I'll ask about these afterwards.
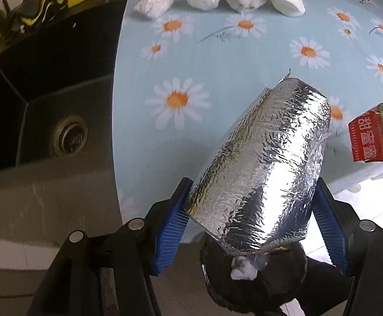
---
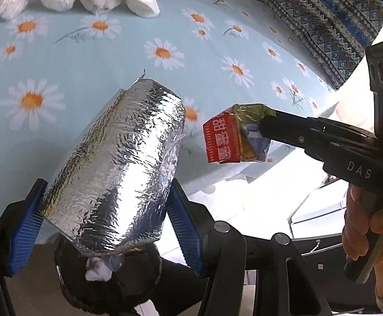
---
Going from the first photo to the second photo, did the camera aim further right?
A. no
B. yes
B
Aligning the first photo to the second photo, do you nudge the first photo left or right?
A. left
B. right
A
